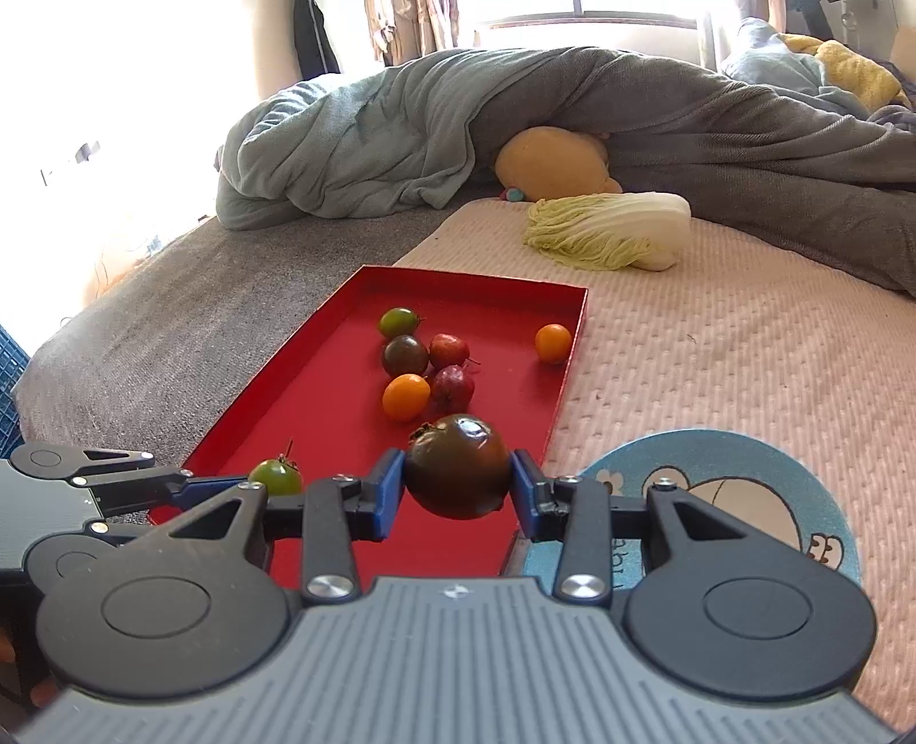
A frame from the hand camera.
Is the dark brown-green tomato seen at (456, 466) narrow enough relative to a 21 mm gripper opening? No.
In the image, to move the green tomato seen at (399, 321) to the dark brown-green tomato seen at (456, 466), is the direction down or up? Down.
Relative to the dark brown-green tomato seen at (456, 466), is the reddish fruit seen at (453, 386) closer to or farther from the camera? Farther.
